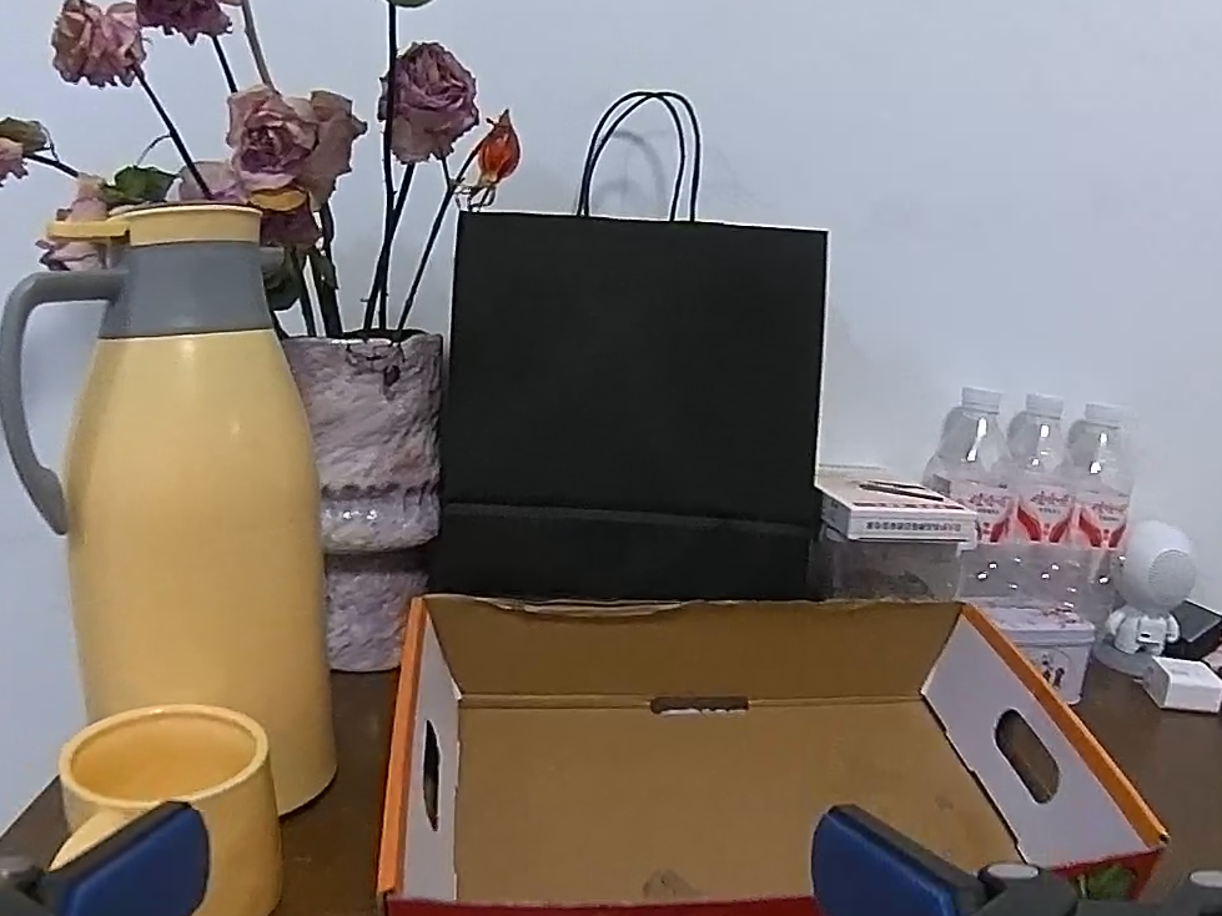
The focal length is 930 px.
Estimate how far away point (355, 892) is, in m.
0.414
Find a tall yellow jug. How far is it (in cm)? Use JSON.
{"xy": [182, 511], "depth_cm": 41.0}
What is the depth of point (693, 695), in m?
0.534
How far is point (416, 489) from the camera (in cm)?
63.1
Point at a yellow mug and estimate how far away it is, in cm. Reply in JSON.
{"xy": [140, 759], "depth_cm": 41.0}
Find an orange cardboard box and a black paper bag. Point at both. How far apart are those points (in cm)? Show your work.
Orange cardboard box: at (612, 786), depth ≈ 47.1 cm
Black paper bag: at (633, 370), depth ≈ 60.0 cm
Gap in the image plane ≈ 24.9 cm
Depth gap = 60.0 − 47.1 = 12.9 cm
Distance = √(gap in the image plane² + depth gap²) = √(24.9² + 12.9²) = 28.0 cm
